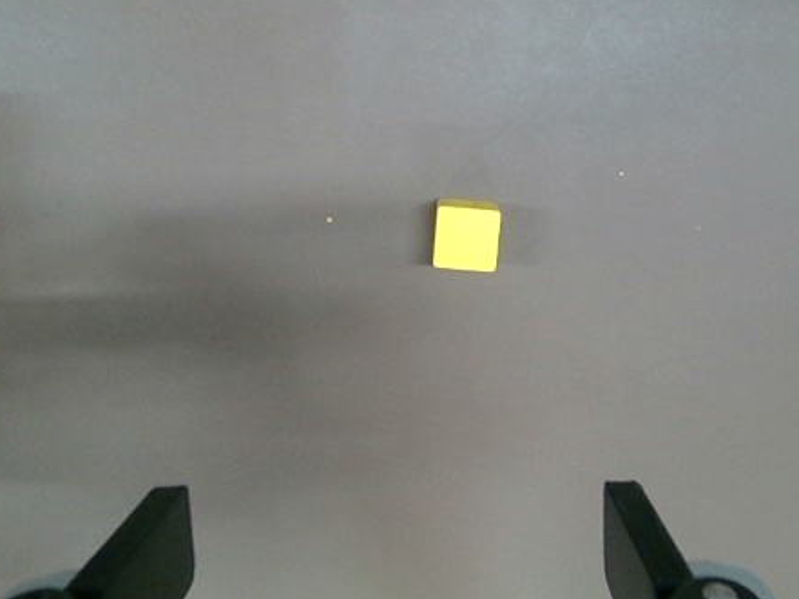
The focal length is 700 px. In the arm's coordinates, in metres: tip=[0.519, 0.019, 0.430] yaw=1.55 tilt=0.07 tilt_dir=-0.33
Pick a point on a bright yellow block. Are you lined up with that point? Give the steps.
Bright yellow block: at (466, 247)
Where the gripper would land: (436, 225)
Gap right in the picture: about 0.022 m
Gap up in the picture: about -0.017 m
Picture right, in the arm's axes = (cos(yaw), sin(yaw)) = (cos(1.55), sin(1.55)) = (0.021, 1.000)
Picture up, in the arm's axes = (-sin(yaw), cos(yaw)) = (-1.000, 0.021)
Move = gap right * picture right + gap up * picture up = 0.022 * (0.021, 1.000) + (-0.017) * (-1.000, 0.021) = (0.017, 0.022) m
New position = tip + move = (0.519, 0.019) + (0.017, 0.022) = (0.536, 0.041) m
Distance to move = sqrt(0.017^2 + 0.022^2) = 0.028 m
Lined up (within 0.02 m)? 0.028 >= 0.02, so no
